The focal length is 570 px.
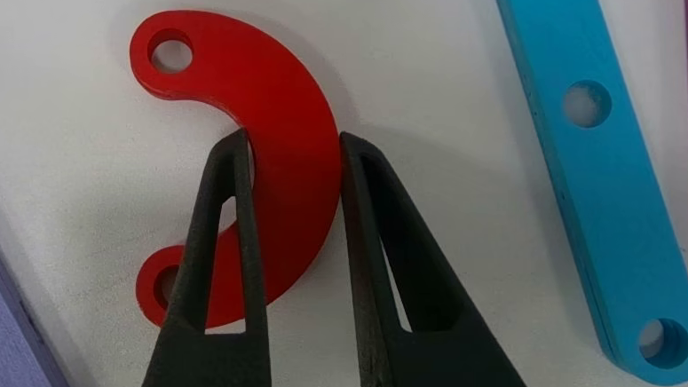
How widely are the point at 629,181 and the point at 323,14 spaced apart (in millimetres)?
74

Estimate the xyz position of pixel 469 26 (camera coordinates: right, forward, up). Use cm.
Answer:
(2.8, 13.7, 3.9)

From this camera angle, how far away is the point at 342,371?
5.06 inches

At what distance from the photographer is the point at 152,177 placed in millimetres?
126

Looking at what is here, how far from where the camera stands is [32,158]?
124 mm

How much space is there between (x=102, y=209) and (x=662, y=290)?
0.12 metres

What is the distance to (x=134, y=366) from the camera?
0.405 feet

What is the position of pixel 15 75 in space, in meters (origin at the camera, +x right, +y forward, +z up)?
(-0.077, 0.124, 0.028)

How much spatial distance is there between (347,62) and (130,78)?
0.167 ft

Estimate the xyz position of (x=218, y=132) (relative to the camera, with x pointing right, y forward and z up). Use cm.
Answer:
(-2.9, 12.9, 1.4)

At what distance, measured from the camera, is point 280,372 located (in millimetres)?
127

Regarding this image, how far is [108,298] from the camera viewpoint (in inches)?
4.87

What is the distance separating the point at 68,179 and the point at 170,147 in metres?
0.03

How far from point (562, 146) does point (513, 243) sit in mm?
24

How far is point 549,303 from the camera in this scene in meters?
0.13

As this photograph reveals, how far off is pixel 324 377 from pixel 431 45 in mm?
79

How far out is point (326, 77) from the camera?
13.2cm

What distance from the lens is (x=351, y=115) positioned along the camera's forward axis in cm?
13.2
